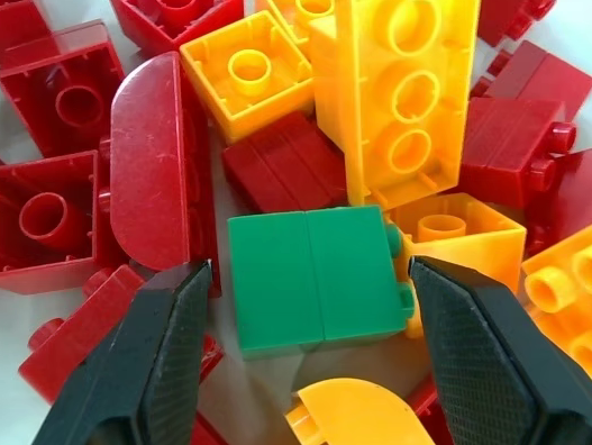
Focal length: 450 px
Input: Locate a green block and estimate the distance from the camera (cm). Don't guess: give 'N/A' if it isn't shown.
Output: (321, 280), 10.3 centimetres
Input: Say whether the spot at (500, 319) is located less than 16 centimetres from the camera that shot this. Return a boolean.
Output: True
